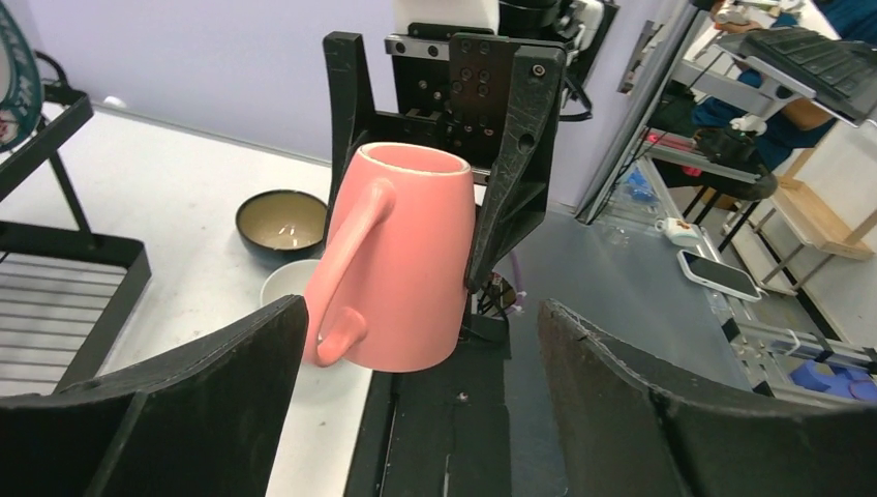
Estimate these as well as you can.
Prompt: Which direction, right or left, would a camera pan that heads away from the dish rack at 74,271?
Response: right

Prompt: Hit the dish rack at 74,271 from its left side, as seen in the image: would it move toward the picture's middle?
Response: yes

